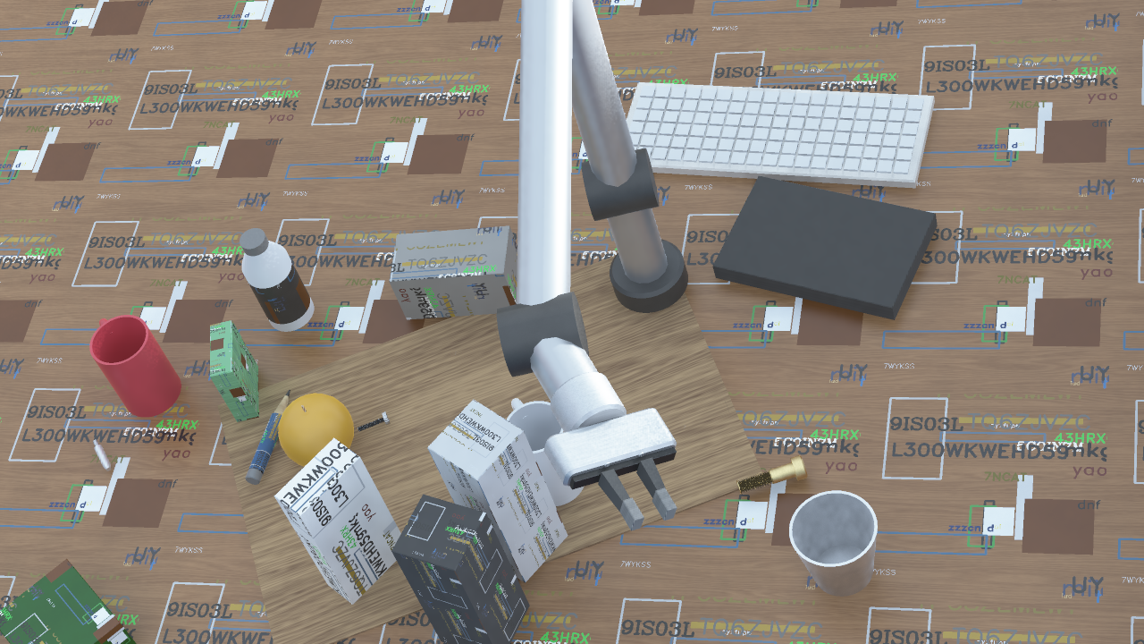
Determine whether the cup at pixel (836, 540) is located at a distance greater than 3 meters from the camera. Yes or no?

no

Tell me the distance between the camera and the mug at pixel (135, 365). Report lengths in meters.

2.48

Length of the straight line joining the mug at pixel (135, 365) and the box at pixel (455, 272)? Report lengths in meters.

0.37

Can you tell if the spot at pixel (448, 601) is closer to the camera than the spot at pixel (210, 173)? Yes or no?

yes

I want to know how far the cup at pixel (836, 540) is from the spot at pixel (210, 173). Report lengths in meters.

0.97

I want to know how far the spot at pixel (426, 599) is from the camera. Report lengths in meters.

2.21

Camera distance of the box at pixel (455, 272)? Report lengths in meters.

2.48

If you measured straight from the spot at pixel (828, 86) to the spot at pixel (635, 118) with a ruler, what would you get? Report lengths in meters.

0.23

